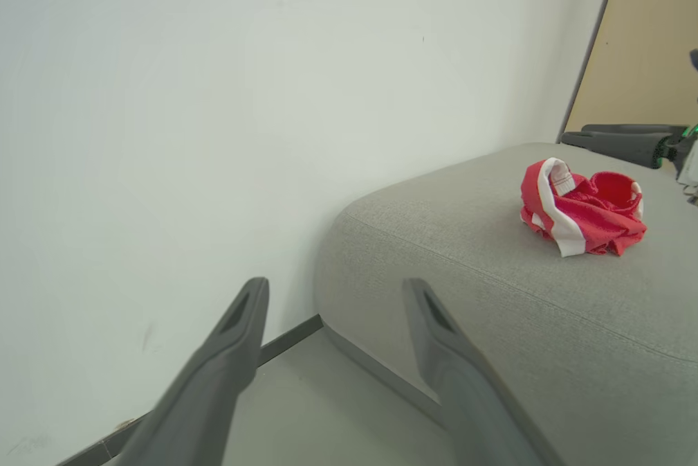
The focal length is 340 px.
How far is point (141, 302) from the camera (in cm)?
44.0
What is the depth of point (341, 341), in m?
0.64
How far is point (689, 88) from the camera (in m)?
1.31
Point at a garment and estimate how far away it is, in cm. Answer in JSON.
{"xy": [580, 210], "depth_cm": 39.7}
